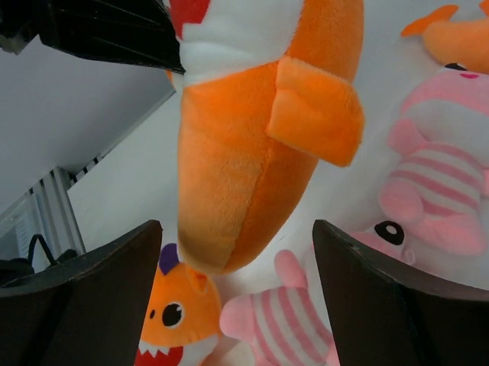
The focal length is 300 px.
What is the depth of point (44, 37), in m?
0.14
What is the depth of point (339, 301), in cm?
10.9
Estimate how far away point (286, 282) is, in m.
0.29
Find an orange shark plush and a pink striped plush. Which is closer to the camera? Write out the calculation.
Orange shark plush: at (270, 104), depth ≈ 10.8 cm
Pink striped plush: at (277, 319), depth ≈ 27.7 cm
Compare the depths: 10.8 < 27.7
Answer: orange shark plush
